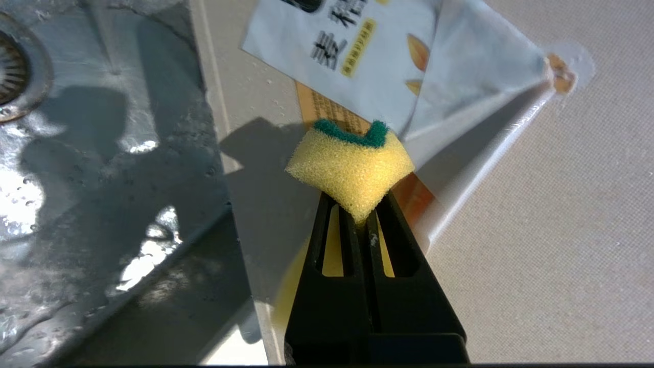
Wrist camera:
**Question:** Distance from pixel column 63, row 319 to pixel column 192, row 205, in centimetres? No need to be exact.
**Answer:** They're about 17 centimetres apart.

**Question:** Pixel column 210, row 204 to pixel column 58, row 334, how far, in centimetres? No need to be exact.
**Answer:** I get 20 centimetres.

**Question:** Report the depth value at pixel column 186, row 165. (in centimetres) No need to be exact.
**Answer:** That's 40 centimetres.

